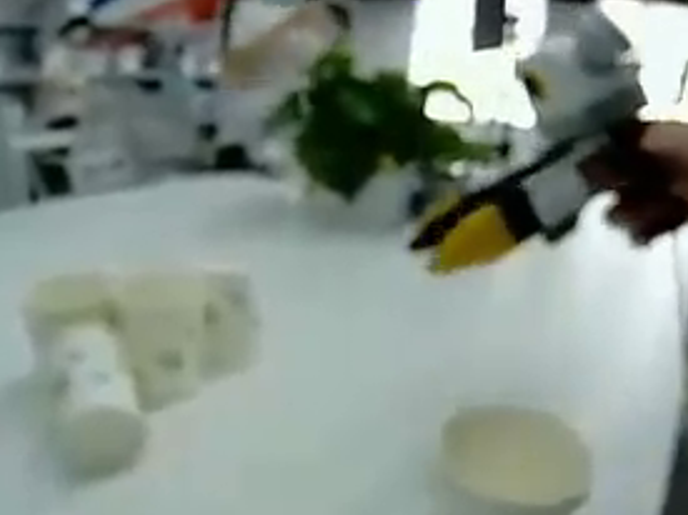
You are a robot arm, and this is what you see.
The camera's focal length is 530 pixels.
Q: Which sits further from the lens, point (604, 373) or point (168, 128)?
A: point (168, 128)
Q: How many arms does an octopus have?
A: An octopus has eight arms.
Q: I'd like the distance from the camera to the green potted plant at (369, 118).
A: 32.1 inches
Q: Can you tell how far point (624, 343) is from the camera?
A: 21.3 inches
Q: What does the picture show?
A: A blurry view of a white table with a leafy green plant, a pale round bowl-like object, some pale objects on the left, and a hand holding a gripper-like device with yellow and black tips.
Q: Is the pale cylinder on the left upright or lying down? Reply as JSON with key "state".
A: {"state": "lying down"}
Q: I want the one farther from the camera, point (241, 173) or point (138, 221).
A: point (241, 173)
